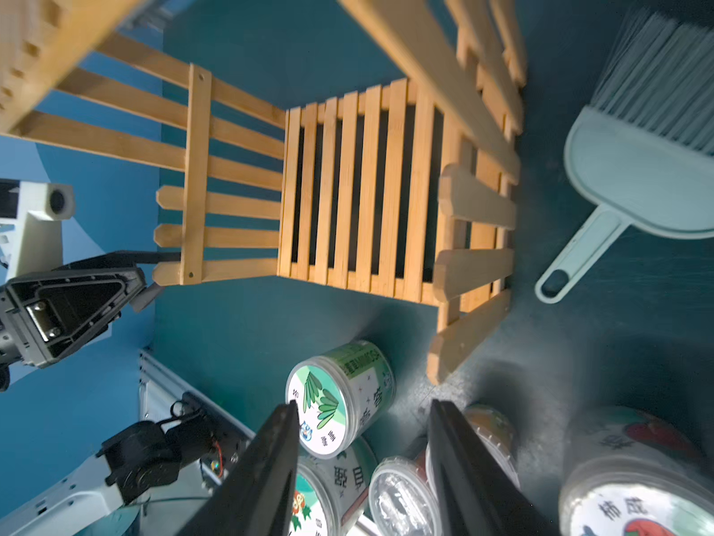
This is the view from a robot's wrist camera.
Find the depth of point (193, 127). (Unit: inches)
11.7 inches
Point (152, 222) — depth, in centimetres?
72.2 centimetres
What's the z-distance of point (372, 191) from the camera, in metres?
0.324 metres
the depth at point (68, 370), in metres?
0.656 metres
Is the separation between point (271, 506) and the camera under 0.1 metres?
yes
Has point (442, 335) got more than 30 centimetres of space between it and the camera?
no
